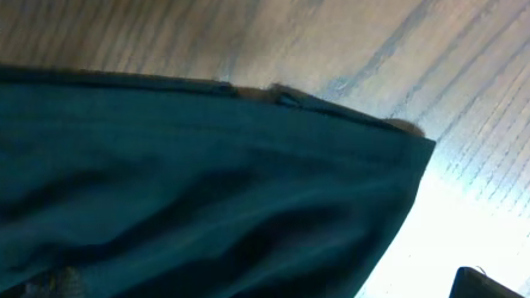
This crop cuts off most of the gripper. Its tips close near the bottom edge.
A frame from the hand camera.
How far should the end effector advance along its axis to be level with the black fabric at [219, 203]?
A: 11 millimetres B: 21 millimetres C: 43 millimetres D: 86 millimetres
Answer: D: 86 millimetres
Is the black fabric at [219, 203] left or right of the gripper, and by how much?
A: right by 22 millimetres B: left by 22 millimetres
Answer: B: left by 22 millimetres
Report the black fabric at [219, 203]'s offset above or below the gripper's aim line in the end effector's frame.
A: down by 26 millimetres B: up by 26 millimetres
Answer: A: down by 26 millimetres
